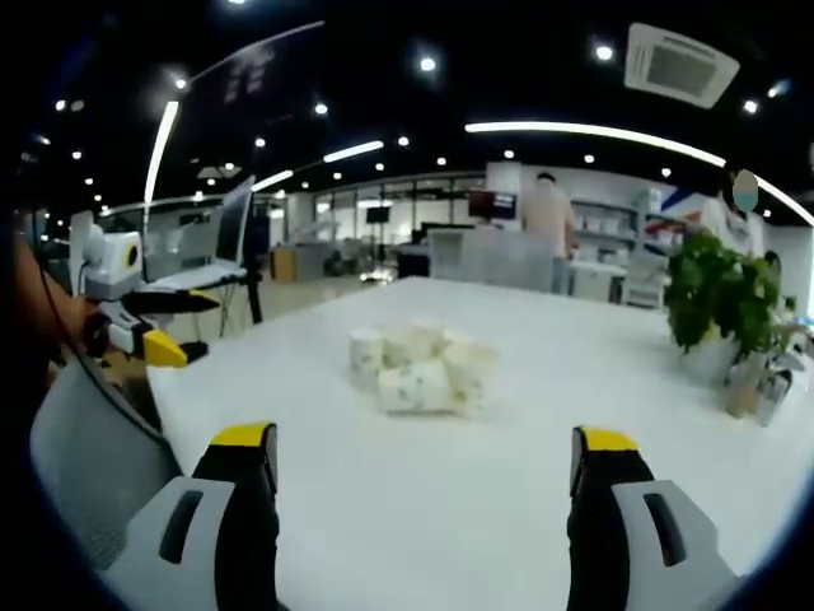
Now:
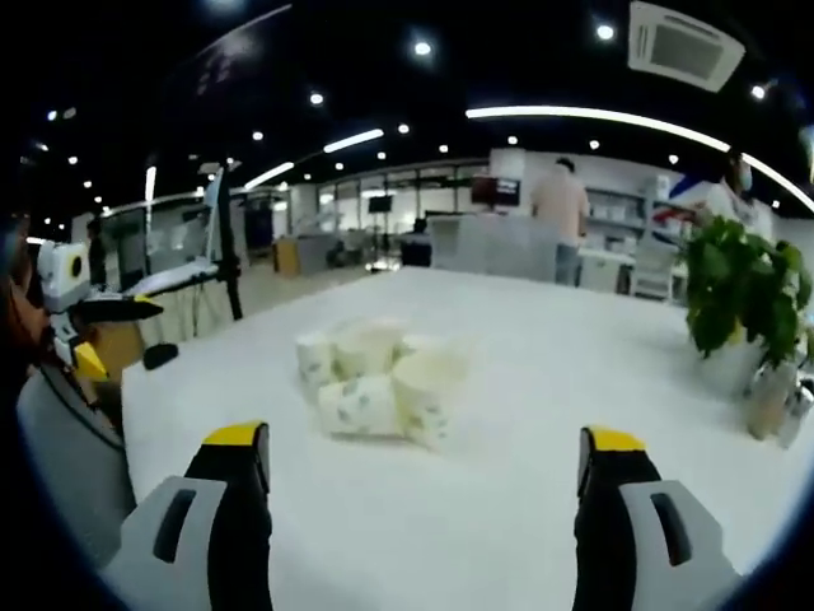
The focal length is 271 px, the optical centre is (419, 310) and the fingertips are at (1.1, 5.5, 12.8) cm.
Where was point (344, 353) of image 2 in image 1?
[392, 346]
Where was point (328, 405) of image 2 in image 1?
[387, 387]
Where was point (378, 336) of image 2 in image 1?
[420, 332]
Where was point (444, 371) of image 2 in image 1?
[482, 355]
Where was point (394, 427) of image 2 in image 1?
[444, 401]
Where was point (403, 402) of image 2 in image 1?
[452, 380]
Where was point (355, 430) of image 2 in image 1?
[411, 407]
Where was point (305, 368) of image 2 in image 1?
[358, 359]
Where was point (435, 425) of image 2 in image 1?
[476, 398]
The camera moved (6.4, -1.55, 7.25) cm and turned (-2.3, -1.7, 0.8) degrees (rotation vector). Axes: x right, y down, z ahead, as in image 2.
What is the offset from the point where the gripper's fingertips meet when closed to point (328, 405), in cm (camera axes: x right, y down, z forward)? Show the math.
Match in image 1: (387, 387)
Lens distortion: too large to triangulate
Estimated depth ≈ 24.6 cm
Right of the camera ≈ -9.0 cm
Down from the camera ≈ 9.5 cm
Offset = (right, down, depth) − fingertips = (-9.0, 9.5, 24.6) − (1.1, 5.5, 12.8) = (-10.1, 4.0, 11.8) cm
If I closed now, would that point be between the fingertips? no
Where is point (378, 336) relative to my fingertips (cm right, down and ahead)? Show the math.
Match in image 1: (420, 332)
Lens distortion: small
Corrected for the turn = (420, 332) rotated by (2.3, 1.7, -0.8) degrees = (428, 321)
Shift in x = 428 − 378 = 50 px
Pixels from centre = 428 − 419 = 9 px
Depth = (focal length × move right − pixels from centre × move ahead) / shift = (271 × 6.4 − 9 × 7.25) / 50 = (1734.4 − 65.25) / 50 = 1669.15 / 50 = 33.4 cm
Right of the camera = (x − centre x) × depth / focal length = (378 − 419) × 33.4 / 271 = -5.1 cm
Down from the camera = (y − centre y) × depth / focal length = (336 − 310) × 33.4 / 271 = 3.2 cm
Offset = (right, down, depth) − fingertips = (-5.1, 3.2, 33.4) − (1.1, 5.5, 12.8) = (-6.2, -2.3, 20.6) cm
If I closed now, would that point be between the fingertips? no
